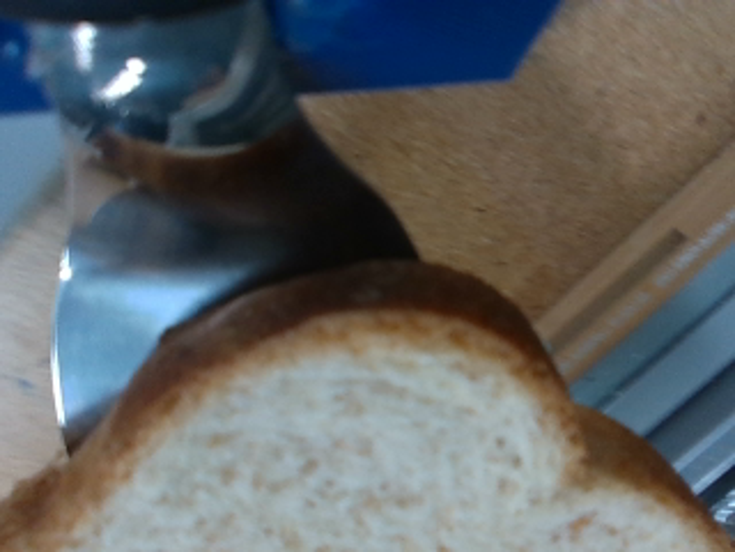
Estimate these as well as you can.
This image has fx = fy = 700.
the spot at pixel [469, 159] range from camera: 22.5cm
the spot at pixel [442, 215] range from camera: 23.2cm
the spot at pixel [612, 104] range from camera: 22.2cm
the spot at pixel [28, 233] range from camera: 22.4cm
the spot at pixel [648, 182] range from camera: 23.3cm
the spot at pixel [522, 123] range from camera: 22.2cm
